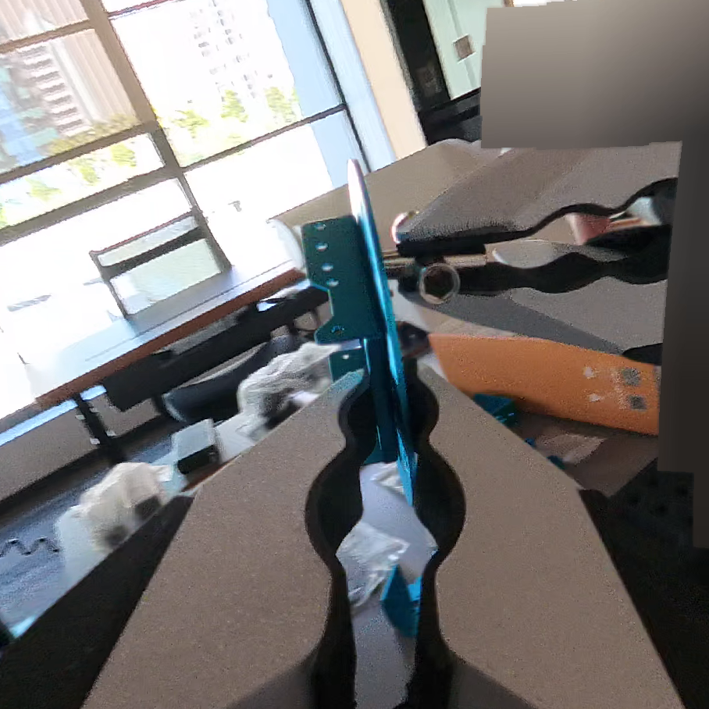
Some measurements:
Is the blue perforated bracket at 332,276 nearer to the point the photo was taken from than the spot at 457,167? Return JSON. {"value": true}
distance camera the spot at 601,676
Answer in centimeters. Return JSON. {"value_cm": 6}
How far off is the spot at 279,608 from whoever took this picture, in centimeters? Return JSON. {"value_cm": 7}
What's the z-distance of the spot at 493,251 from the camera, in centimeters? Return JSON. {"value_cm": 20}
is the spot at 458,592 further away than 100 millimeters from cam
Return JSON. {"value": false}
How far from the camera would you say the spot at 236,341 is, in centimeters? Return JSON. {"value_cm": 177}
